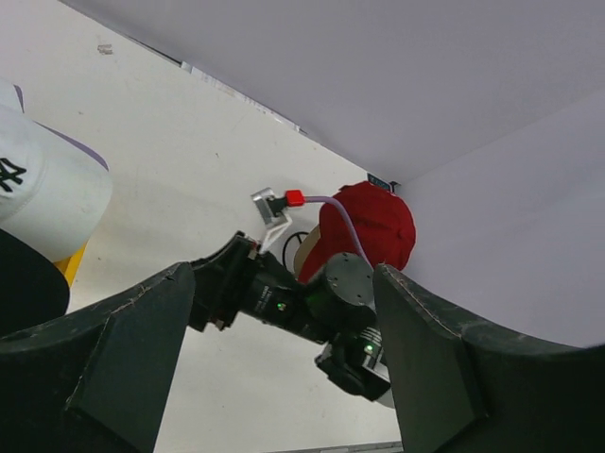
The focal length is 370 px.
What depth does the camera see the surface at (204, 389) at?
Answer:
Approximately 0.577 metres
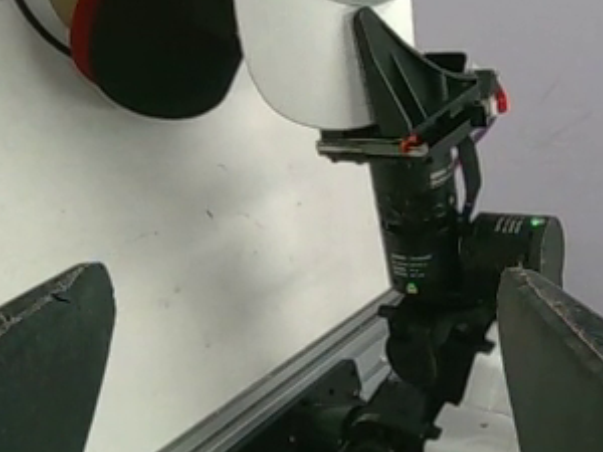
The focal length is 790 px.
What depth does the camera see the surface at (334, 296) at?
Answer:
Approximately 0.804 metres
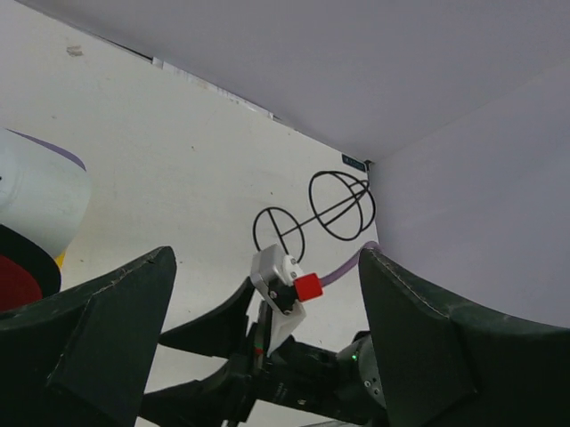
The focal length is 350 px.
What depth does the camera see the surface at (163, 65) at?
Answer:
Approximately 0.761 metres
